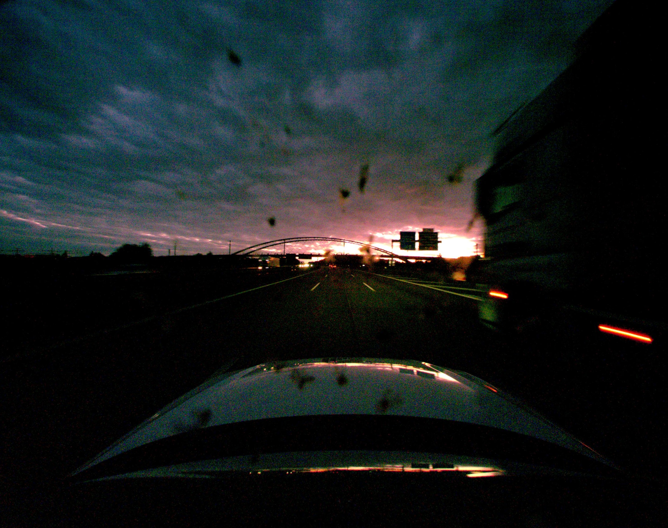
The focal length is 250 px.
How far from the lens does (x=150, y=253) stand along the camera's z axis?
6111 centimetres

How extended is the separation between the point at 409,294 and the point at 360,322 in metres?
6.41

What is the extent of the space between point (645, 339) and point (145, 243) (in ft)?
253

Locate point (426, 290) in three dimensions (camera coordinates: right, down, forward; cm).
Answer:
(495, 156, 1401)

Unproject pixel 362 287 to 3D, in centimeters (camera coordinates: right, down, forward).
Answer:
(159, 163, 1673)

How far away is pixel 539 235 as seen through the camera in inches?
133

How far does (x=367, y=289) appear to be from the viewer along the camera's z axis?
14.9 meters

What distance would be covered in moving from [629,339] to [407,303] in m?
7.13

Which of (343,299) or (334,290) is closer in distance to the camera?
(343,299)

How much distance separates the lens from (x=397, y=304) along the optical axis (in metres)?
9.28

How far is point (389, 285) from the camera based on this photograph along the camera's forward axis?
18168 millimetres

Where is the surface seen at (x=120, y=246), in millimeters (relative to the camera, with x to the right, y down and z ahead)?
(-48723, -3506, 55972)

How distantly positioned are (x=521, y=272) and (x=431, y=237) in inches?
2493

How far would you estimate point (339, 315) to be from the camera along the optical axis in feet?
24.6

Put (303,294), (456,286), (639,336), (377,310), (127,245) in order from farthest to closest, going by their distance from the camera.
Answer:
(127,245)
(456,286)
(303,294)
(377,310)
(639,336)

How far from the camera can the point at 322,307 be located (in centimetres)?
893

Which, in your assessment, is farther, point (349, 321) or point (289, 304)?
point (289, 304)

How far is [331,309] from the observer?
337 inches

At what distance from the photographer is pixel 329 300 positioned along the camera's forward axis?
1064cm

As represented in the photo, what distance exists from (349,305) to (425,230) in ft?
194

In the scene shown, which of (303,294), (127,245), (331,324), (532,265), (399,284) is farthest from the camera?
(127,245)

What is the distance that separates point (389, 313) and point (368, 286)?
9714 millimetres

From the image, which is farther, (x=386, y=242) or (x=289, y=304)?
(x=386, y=242)
